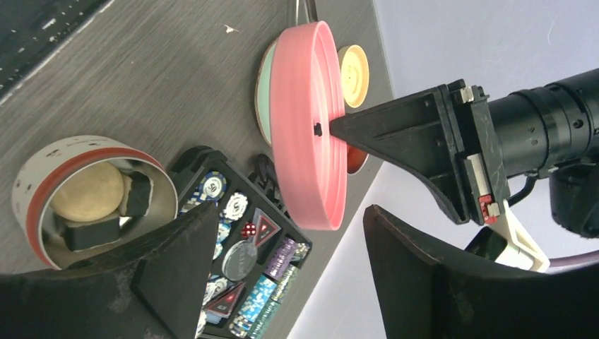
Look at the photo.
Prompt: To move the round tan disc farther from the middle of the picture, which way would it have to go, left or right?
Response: left

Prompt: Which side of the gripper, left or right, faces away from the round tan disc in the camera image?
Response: right

